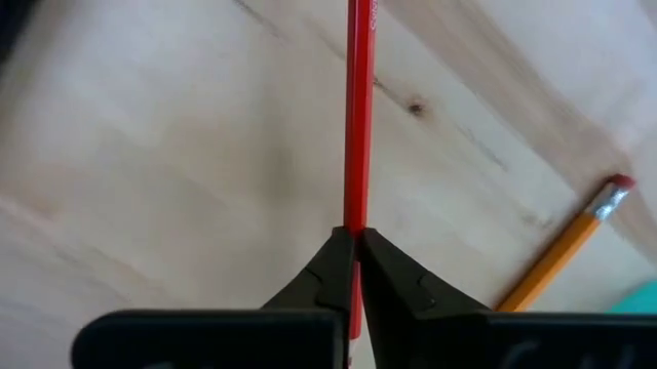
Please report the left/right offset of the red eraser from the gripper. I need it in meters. 0.106 m to the right
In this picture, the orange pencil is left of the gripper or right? Right
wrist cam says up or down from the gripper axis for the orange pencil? Down
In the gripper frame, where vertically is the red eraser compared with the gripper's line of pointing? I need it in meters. 0.013 m up
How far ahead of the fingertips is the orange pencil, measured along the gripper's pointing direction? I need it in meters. 0.025 m
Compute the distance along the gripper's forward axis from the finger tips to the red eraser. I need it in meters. 0.028 m
